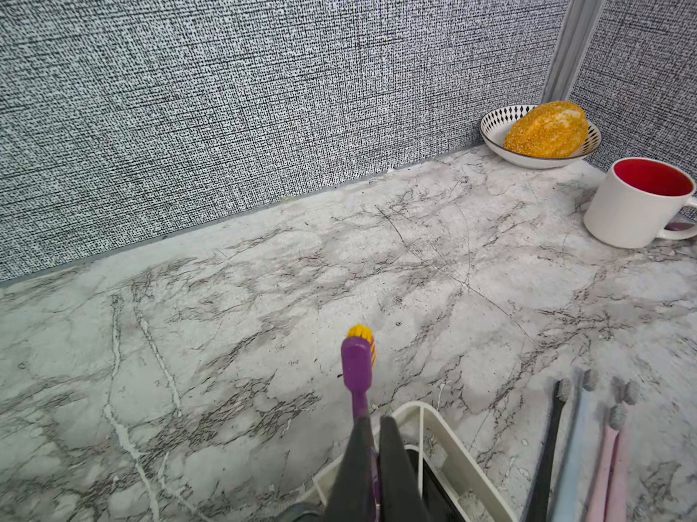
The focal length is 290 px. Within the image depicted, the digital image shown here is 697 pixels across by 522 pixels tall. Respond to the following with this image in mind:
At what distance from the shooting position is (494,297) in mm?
331

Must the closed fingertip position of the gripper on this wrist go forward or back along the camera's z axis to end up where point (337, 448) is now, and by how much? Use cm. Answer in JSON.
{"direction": "forward", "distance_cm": 15.8}

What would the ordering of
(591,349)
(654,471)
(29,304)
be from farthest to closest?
(29,304)
(591,349)
(654,471)

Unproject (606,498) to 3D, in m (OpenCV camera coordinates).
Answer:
(0.195, 0.168, 0.203)

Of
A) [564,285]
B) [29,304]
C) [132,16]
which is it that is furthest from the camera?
[29,304]

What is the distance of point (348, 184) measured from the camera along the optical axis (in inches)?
21.23

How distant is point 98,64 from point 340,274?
368 mm

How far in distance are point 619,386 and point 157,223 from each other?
0.63 m

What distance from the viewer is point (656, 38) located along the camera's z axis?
16.47 inches

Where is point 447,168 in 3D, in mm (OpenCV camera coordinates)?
(180, -155, 515)

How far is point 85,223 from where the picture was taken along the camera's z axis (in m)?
0.46

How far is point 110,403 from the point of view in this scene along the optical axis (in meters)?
0.30

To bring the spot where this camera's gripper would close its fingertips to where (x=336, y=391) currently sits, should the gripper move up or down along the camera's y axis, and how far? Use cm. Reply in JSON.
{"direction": "down", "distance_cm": 6.8}

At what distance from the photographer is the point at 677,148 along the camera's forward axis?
424 millimetres

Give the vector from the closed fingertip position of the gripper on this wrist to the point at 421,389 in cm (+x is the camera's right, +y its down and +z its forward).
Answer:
(6.4, 6.4, 18.1)

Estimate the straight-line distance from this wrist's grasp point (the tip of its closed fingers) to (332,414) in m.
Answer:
0.20

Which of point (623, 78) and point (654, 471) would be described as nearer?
point (654, 471)

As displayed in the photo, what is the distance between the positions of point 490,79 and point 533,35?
0.10m

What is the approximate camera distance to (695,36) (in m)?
0.38

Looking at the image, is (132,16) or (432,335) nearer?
(432,335)

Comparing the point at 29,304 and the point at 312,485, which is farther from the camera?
the point at 29,304

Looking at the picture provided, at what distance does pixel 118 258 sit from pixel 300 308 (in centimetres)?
29.8

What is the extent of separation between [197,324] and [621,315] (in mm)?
479

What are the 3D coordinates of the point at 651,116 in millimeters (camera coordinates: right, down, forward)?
(499, -223, 446)

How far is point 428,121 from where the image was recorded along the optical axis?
1.789 ft

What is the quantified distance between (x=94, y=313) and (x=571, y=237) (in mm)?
624

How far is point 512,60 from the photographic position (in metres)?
0.53
